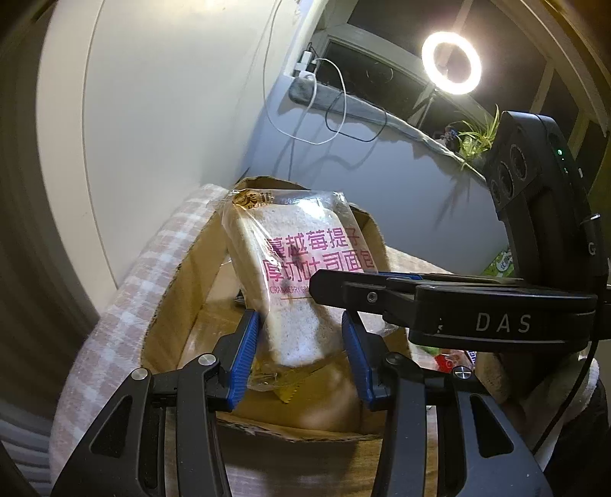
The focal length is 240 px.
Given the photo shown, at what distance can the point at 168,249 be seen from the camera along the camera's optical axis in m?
0.23

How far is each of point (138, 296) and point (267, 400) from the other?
0.15 meters

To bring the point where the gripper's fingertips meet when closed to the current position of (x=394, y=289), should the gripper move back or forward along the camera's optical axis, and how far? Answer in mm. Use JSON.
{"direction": "back", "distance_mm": 37}

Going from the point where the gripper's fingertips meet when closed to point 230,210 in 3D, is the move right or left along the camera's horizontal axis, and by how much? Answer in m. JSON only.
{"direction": "left", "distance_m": 0.043}

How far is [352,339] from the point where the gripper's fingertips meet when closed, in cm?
4.2

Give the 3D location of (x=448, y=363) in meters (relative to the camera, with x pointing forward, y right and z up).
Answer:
(0.200, 0.162, -0.119)

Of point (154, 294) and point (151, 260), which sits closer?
point (154, 294)

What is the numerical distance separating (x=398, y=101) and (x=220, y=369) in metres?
1.57

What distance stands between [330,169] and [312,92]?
25.6 centimetres

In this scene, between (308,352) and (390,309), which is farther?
(308,352)

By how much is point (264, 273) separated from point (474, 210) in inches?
37.07

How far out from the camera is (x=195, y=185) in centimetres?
33.4

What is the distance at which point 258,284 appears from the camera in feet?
0.40

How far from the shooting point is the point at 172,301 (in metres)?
0.14

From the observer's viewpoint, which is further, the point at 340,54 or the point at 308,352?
the point at 340,54

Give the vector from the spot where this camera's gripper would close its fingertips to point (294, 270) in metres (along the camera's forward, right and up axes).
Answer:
(0.001, -0.003, 0.026)

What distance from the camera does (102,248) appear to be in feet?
0.47

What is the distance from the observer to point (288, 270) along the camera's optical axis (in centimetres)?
13.1

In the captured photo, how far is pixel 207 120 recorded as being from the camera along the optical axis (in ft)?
0.91

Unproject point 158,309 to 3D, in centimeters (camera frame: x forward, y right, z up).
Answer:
(11.8, -8.4, -3.2)

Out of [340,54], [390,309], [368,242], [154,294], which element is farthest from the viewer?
[340,54]

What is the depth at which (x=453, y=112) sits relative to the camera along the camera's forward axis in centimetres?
106.0

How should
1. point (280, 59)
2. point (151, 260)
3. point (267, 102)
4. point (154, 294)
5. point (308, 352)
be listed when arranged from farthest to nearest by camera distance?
point (267, 102), point (280, 59), point (151, 260), point (154, 294), point (308, 352)

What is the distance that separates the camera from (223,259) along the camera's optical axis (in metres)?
0.24

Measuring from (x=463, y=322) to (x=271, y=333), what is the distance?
8.6cm

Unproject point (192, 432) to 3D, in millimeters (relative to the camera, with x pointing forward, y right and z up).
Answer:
(43, -28, -46)

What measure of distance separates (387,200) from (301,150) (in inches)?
13.21
